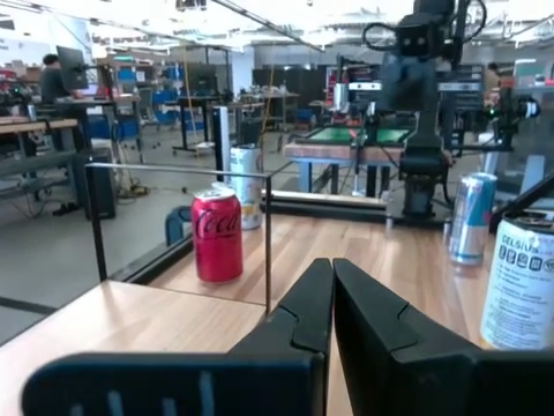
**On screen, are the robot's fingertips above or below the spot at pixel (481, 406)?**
above

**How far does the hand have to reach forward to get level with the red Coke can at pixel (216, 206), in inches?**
14.0

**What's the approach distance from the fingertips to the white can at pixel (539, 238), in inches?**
6.0

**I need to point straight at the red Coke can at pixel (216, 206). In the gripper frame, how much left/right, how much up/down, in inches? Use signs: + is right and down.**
(-4.6, 4.0)

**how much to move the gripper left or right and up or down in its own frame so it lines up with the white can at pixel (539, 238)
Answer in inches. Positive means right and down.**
(6.5, 2.2)

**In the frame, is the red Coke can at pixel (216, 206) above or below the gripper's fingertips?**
above

